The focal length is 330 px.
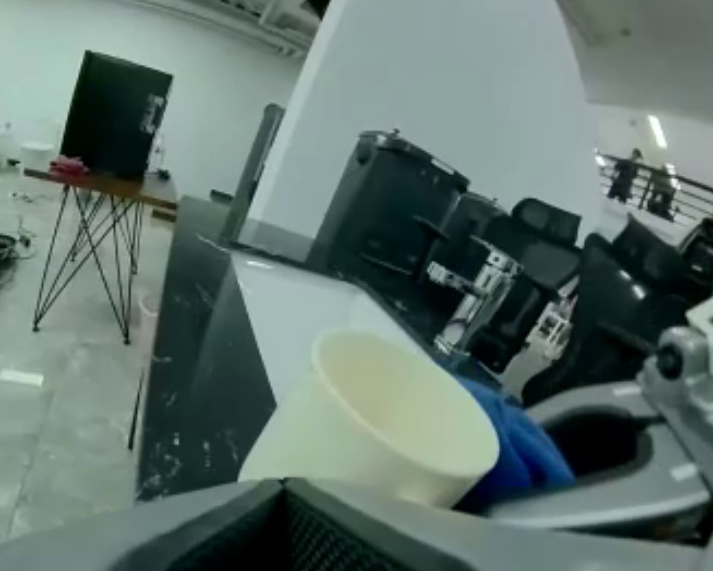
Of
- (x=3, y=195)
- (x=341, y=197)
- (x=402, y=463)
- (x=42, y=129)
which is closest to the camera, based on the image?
(x=402, y=463)

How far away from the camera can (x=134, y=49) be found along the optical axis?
3.135 m

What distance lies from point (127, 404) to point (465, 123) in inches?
107.53

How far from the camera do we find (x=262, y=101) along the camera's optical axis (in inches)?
166.46

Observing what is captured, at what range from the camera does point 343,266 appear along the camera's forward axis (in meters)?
0.766

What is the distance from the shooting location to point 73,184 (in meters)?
0.930

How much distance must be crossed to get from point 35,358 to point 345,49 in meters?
1.755

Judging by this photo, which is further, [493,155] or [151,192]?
[493,155]

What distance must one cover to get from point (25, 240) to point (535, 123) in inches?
163.64

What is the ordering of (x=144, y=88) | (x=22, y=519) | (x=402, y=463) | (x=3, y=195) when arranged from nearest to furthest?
(x=402, y=463) < (x=22, y=519) < (x=144, y=88) < (x=3, y=195)

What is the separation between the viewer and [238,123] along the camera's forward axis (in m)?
4.197

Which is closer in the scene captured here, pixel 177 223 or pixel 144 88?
pixel 177 223

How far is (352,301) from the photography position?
67.5 cm

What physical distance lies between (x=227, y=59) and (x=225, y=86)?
0.361 m

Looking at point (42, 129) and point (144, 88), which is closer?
point (144, 88)

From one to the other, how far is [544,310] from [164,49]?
488.6 centimetres

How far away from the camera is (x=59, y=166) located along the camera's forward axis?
3.099 feet

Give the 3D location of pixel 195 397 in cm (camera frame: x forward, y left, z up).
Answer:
(18.1, 10.0, -7.0)

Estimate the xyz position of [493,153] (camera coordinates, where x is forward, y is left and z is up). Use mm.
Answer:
(2607, -1124, 1061)

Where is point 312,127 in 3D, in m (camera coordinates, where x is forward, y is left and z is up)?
(1.160, 0.142, 0.584)

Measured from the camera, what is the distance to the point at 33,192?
7.893ft

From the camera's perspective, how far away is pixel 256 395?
0.702 ft

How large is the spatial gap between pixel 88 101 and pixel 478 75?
2.468 metres
